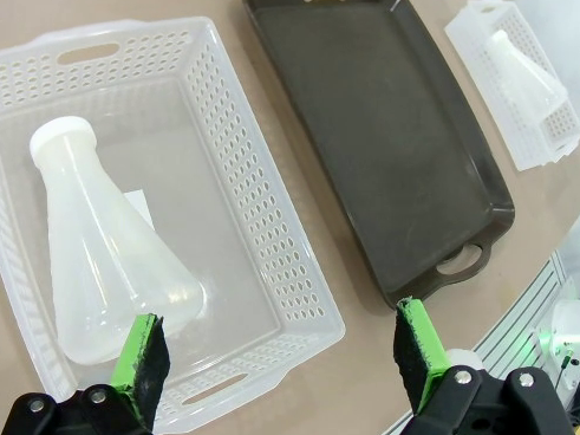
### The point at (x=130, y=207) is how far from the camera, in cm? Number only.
28.4

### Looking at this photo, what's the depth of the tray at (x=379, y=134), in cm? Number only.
48.9

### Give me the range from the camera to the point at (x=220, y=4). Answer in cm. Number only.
43.5

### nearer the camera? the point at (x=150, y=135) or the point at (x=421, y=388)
point at (x=421, y=388)

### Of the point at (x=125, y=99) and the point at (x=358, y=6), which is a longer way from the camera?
point at (x=358, y=6)

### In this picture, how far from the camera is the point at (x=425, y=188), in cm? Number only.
50.2

